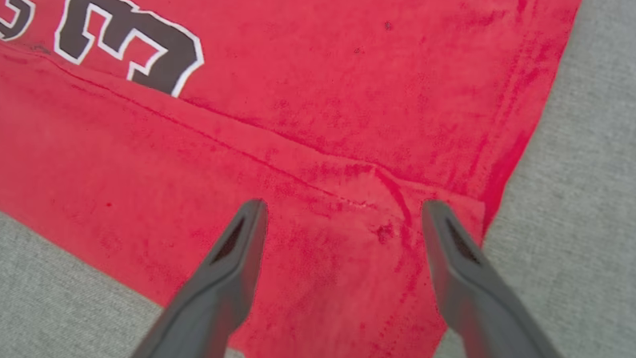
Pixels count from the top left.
Prompt: Camera distance of pixel [133, 272]? Reply in plain English.
Response: About 6.3 inches.

Prompt: Camera distance of pixel [458, 297]? Reply in plain English.
Response: About 3.1 inches.

Prompt: Camera distance of pixel [47, 70]? Reply in plain English.
Response: About 7.5 inches.

Prompt: Camera distance of pixel [607, 291]? Reply in plain English.
Response: About 5.4 inches.

Prompt: Camera distance of pixel [211, 180]? Reply in plain English.
Response: About 6.4 inches.

Prompt: Camera distance of pixel [614, 346]? Reply in plain English.
Response: About 5.2 inches.

